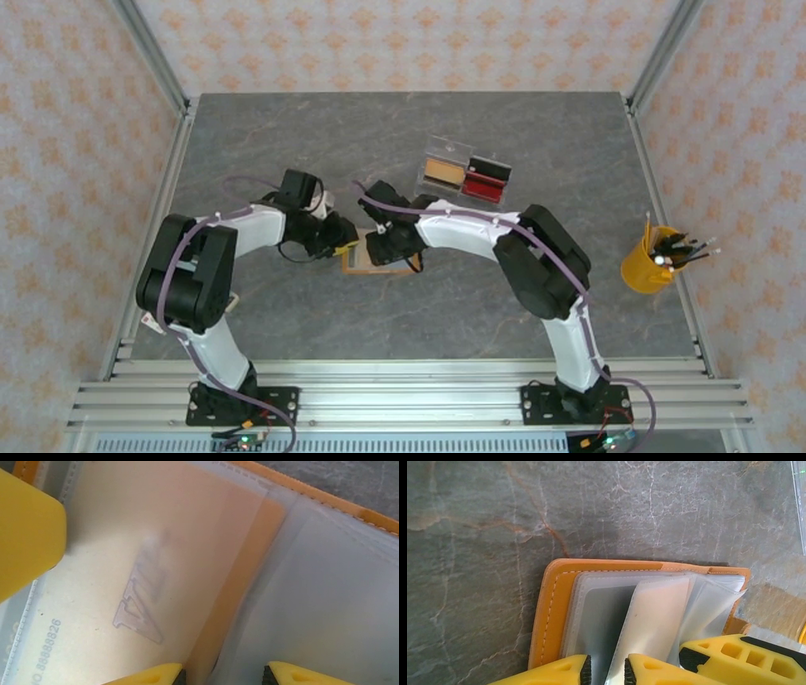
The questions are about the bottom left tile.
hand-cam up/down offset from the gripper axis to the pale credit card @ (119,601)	up 0.8 inches
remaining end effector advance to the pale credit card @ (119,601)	0.3 inches
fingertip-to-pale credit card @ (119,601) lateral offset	left 1.3 inches
